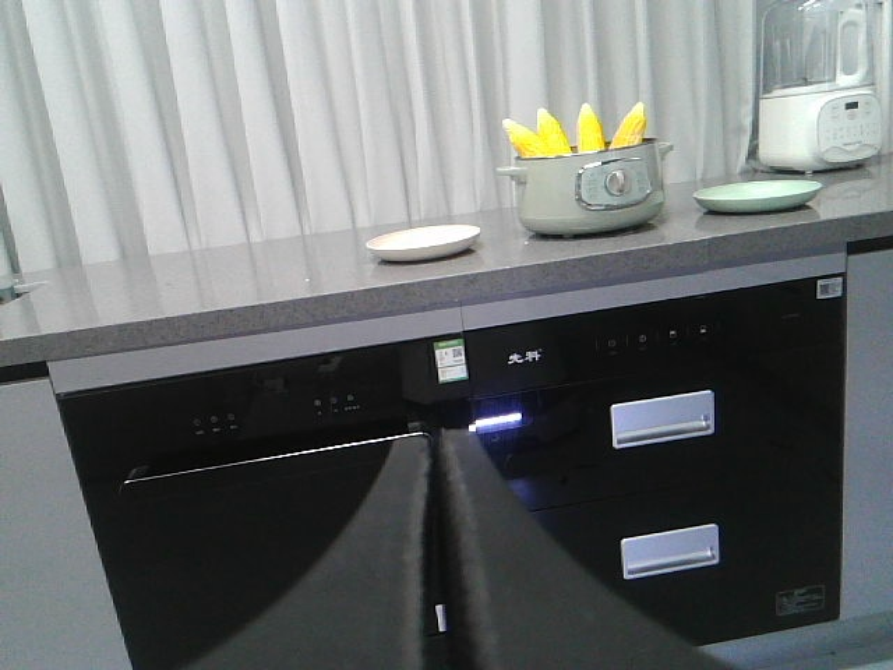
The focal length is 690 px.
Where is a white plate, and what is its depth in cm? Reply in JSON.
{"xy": [779, 194], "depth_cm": 110.3}
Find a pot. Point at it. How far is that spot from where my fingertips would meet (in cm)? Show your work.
Where the fingertips would meet: at (432, 477), depth ≈ 12.0 cm
Pot: at (593, 191), depth ≈ 107.8 cm
Ahead = object depth − fingertip depth = 107.8 − 12.0 = 95.8 cm
Right of the fingertips ≈ 25.1 cm
Down from the fingertips ≈ -20.4 cm
Straight-line distance = √(ahead² + right² + down²) = √(95.8² + 25.1² + (-20.4)²) = 101.1 cm
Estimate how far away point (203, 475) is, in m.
1.03
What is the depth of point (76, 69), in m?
1.51
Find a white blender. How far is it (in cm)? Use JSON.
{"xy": [819, 105], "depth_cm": 142.7}
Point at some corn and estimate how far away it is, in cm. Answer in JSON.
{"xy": [631, 131], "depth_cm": 118.8}
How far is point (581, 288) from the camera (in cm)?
102.5
